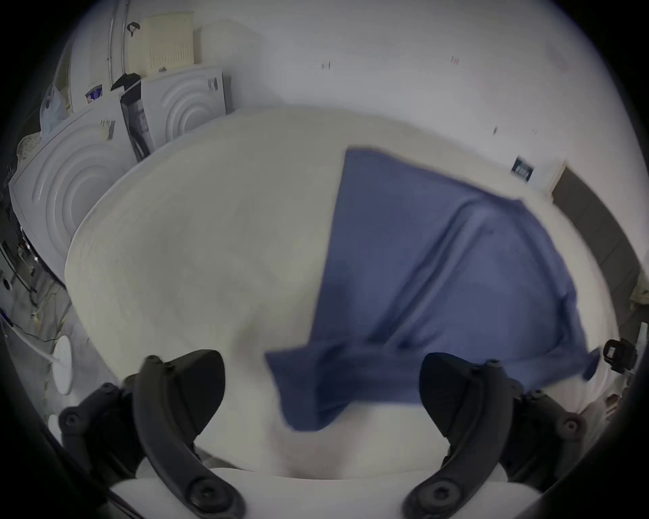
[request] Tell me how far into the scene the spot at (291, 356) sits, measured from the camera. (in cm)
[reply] 14.0 cm
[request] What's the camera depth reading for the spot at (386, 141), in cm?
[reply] 46.1 cm
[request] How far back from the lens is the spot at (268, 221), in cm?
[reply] 23.2 cm
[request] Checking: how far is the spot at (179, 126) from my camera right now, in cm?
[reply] 58.8 cm
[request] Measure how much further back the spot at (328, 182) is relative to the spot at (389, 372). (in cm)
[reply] 15.3 cm
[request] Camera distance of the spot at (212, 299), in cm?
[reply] 16.5 cm
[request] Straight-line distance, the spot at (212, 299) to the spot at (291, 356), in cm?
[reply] 9.5 cm
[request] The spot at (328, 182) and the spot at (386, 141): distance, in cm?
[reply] 32.2 cm
